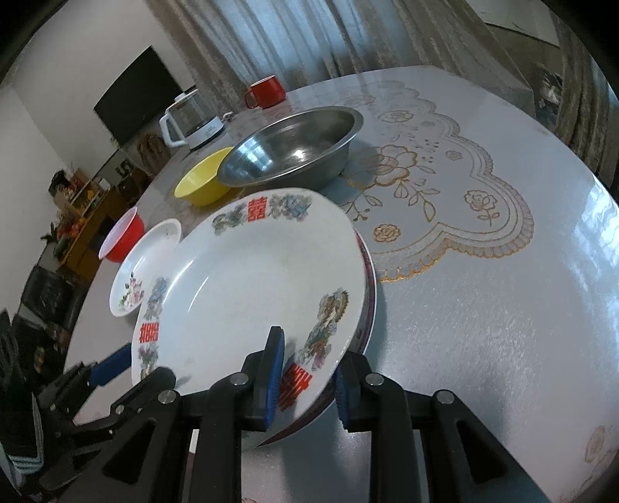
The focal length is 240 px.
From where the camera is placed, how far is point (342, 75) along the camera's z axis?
1285mm

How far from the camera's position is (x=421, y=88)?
34.6 centimetres

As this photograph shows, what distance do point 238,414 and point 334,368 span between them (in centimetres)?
4.1

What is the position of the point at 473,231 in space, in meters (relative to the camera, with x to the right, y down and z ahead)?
(0.133, -0.030, 0.151)

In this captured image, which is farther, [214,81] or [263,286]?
[214,81]

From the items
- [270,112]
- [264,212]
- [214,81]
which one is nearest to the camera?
[264,212]

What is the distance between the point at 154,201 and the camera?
474mm

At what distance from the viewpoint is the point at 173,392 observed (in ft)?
0.211

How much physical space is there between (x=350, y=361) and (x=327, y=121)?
28.2 centimetres

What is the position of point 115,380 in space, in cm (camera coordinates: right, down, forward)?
(-23.2, 13.6, 19.8)

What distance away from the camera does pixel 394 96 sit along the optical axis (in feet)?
1.142

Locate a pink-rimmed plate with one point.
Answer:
[370,294]

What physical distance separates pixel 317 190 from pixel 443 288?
159 millimetres

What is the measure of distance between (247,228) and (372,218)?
107mm

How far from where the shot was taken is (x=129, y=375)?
19.5cm

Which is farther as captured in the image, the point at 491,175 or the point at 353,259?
the point at 491,175

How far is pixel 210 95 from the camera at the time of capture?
140.3cm

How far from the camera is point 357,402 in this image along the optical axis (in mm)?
68
